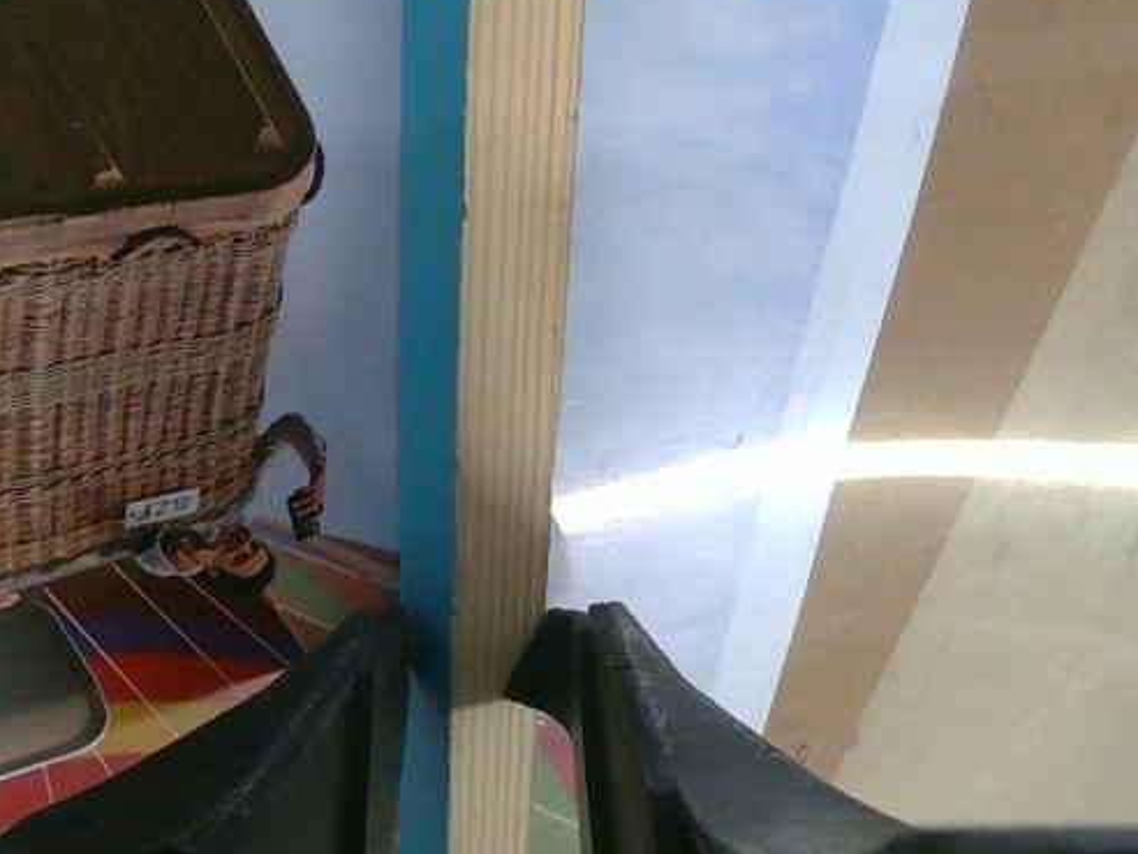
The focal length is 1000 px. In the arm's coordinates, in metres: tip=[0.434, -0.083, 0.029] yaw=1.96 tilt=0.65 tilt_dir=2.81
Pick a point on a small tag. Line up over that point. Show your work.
Small tag: pixel (179, 505)
Spot straight below the gripper: (492, 626)
Gap right in the picture ≈ -0.040 m
Gap up in the picture ≈ 0.023 m
Picture right, in the arm's axes = (cos(yaw), sin(yaw)) = (cos(1.96), sin(1.96)) = (-0.379, 0.925)
Picture up, in the arm's axes = (-sin(yaw), cos(yaw)) = (-0.925, -0.379)
Move = gap right × picture right + gap up × picture up = -0.040 × (-0.379, 0.925) + 0.023 × (-0.925, -0.379) = (-0.006, -0.046) m
Target = tip + move = (0.434, -0.083) + (-0.006, -0.046) = (0.428, -0.129) m
Distance to move = √((-0.006)² + (-0.046)²) = 0.046 m
Lined up already (within 0.02 m)? 0.046 ≥ 0.02, so no
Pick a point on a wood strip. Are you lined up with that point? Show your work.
Wood strip: pixel (540, 31)
Spot straight below the gripper: (492, 626)
Gap right in the picture ≈ 0.004 m
Gap up in the picture ≈ 0.081 m
Picture right, in the arm's axes = (cos(yaw), sin(yaw)) = (cos(1.96), sin(1.96)) = (-0.379, 0.925)
Picture up, in the arm's axes = (-sin(yaw), cos(yaw)) = (-0.925, -0.379)
Move = gap right × picture right + gap up × picture up = 0.004 × (-0.379, 0.925) + 0.081 × (-0.925, -0.379) = (-0.076, -0.027) m
Target = tip + move = (0.434, -0.083) + (-0.076, -0.027) = (0.358, -0.110) m
Distance to move = √((-0.076)² + (-0.027)²) = 0.081 m
Lined up (within 0.02 m)? 0.081 ≥ 0.02, so no
